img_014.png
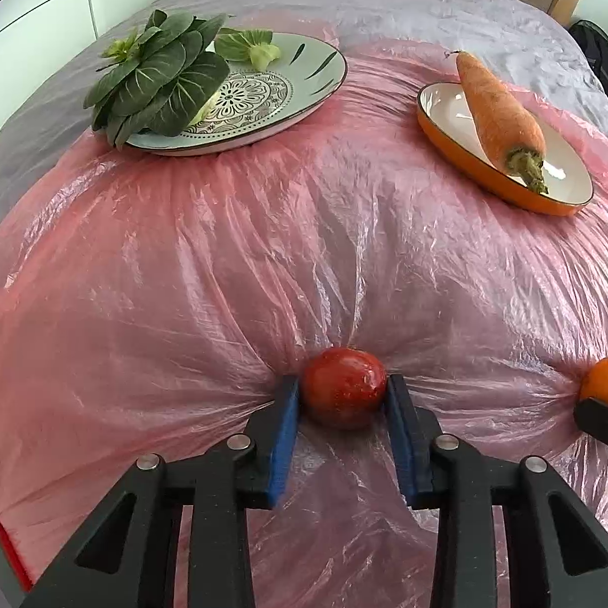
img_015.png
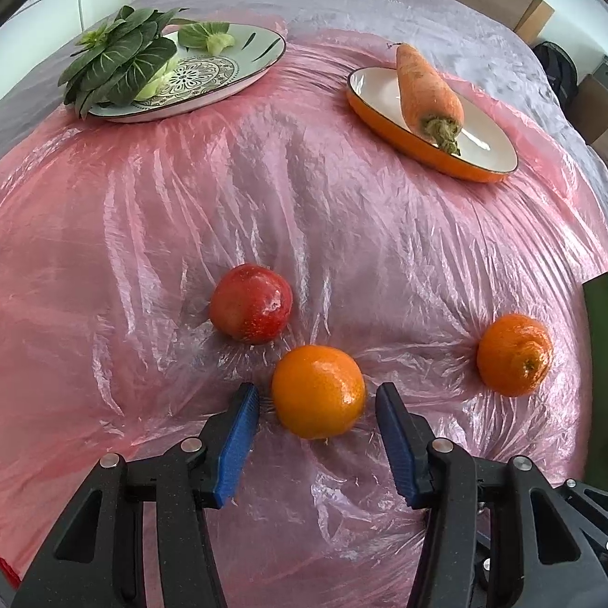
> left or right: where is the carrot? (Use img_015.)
Right.
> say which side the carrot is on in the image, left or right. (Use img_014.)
Right.
